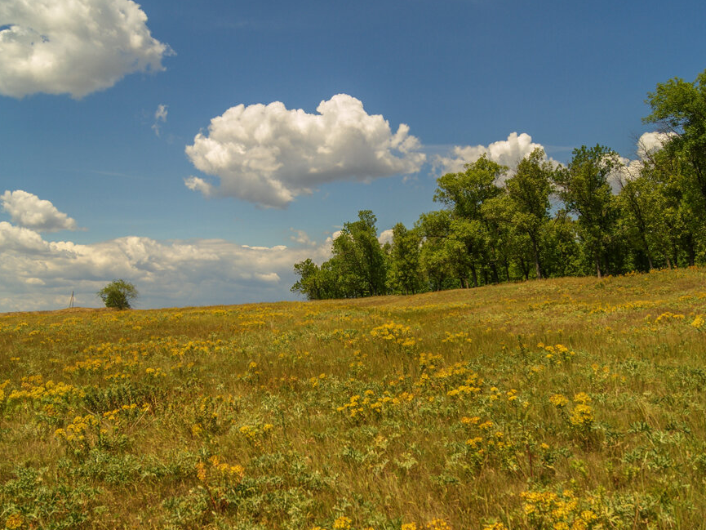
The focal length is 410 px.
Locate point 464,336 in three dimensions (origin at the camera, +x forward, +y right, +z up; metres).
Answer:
(13.71, 3.63, -2.40)

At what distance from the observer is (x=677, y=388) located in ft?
22.6

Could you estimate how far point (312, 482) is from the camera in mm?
4642

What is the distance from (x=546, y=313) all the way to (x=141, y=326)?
70.2ft

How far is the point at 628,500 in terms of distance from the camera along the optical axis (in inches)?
141

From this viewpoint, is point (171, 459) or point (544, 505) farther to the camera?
point (171, 459)

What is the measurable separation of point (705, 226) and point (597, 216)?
32.9ft

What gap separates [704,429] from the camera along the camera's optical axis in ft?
16.7

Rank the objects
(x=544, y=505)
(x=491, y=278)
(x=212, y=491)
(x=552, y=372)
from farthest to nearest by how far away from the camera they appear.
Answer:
(x=491, y=278)
(x=552, y=372)
(x=212, y=491)
(x=544, y=505)

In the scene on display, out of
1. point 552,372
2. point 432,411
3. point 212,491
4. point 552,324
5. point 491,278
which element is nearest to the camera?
point 212,491

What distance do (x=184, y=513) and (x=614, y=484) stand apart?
14.5ft

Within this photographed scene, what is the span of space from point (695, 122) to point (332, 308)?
30730 mm

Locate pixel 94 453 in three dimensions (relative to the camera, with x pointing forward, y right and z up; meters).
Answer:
(5.67, -3.84, -2.80)

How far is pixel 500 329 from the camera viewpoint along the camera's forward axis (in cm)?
1638

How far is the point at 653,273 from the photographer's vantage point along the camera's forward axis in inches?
1215

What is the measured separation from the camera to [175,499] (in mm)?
4305

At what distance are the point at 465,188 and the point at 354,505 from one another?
5159 cm

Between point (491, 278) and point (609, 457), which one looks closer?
point (609, 457)

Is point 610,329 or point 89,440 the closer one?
point 89,440

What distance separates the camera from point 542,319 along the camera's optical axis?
1824cm

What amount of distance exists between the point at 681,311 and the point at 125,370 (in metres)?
19.6

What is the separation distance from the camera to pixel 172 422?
7.15 metres

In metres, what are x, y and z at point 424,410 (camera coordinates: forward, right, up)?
(6.70, 1.15, -2.41)
